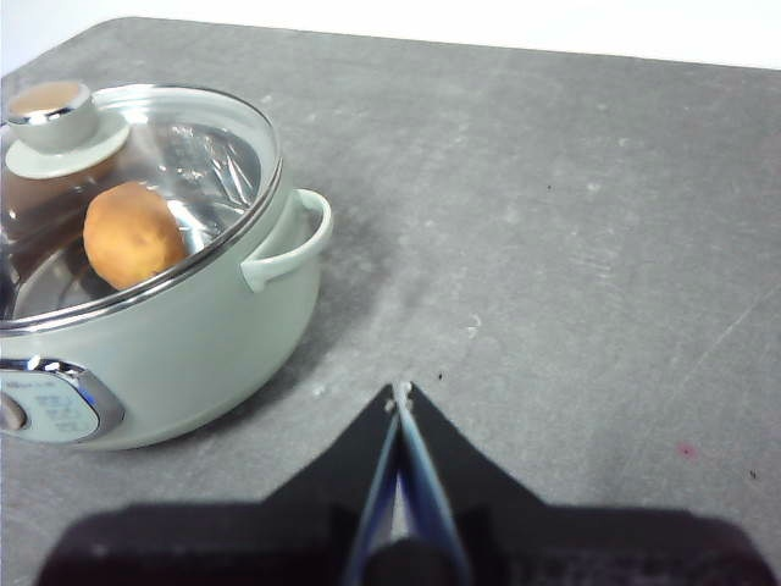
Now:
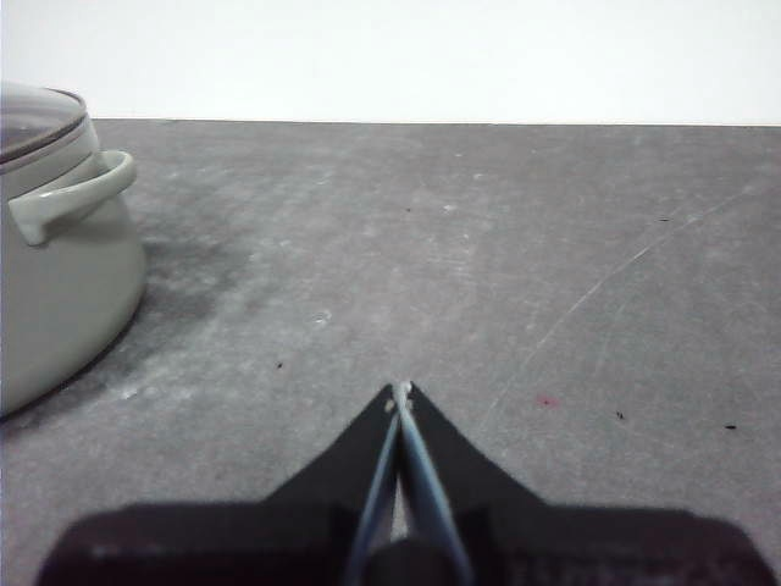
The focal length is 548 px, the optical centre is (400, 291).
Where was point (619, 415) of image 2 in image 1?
[752, 474]
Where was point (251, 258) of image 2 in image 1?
[400, 241]
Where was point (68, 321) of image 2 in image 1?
[277, 341]
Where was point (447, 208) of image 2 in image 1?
[590, 188]
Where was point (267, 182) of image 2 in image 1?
[404, 135]
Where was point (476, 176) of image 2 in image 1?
[622, 142]
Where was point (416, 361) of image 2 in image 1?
[564, 389]
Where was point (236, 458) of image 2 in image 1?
hidden
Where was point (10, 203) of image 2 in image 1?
[242, 264]
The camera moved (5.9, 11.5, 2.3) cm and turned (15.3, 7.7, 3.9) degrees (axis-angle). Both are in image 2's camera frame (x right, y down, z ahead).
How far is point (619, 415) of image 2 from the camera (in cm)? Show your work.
Match in image 1: (752, 474)
Lens distortion: small
Corrected for the turn = (752, 474) rotated by (-15.3, -7.7, -3.9) degrees = (708, 609)
Disparity in y = 609 - 415 = 194 px
Pixels from centre = 609 - 291 = 318 px
Depth = (focal length · move down - pixels from centre · move ahead) / disparity = (548 · 11.5 - 318 · 2.3) / 194 = (6302 - 731.4) / 194 = 5570.6 / 194 = 28.7 cm
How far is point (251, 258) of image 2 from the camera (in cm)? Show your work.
Match in image 1: (400, 241)
Lens distortion: small
Corrected for the turn = (400, 241) rotated by (-15.3, -7.7, -3.9) degrees = (327, 392)
Disparity in y = 392 - 258 = 134 px
Pixels from centre = 392 - 291 = 101 px
Depth = (focal length · move down - pixels from centre · move ahead) / disparity = (548 · 11.5 - 101 · 2.3) / 134 = (6302 - 232.3) / 134 = 6069.7 / 134 = 45.3 cm
